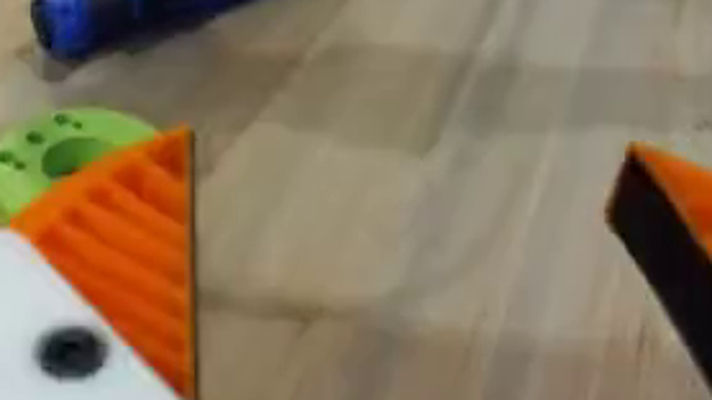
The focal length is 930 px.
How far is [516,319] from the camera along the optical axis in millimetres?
411

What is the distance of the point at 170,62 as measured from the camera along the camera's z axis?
20.42 inches

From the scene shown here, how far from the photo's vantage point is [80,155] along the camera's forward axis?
1.390 feet

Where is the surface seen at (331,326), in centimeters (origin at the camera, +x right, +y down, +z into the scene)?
(-1.1, 5.1, 38.8)

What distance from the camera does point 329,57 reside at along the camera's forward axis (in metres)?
0.55

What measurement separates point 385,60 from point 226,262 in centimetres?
20.2

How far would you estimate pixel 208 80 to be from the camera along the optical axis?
51.1cm

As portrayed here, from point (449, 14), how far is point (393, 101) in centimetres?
11.6

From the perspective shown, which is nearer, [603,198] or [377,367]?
[377,367]

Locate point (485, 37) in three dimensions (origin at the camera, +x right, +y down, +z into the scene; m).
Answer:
(0.079, -0.102, 0.598)

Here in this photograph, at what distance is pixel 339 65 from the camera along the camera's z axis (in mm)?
544

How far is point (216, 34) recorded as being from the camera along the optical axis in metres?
0.55

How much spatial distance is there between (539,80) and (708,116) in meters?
0.09

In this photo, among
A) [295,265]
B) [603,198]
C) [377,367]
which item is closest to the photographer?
[377,367]

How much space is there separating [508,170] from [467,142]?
27mm

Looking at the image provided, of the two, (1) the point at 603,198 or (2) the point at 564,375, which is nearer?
(2) the point at 564,375

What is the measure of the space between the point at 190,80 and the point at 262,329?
0.596 feet

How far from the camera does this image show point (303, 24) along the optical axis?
57.5cm

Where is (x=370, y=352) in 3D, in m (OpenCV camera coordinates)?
(0.004, 0.060, 0.382)

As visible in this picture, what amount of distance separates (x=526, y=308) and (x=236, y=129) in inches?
6.53

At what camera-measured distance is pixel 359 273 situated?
41.6 centimetres

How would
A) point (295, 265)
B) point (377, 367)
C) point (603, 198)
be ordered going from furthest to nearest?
point (603, 198), point (295, 265), point (377, 367)

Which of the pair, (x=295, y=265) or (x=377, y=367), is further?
(x=295, y=265)
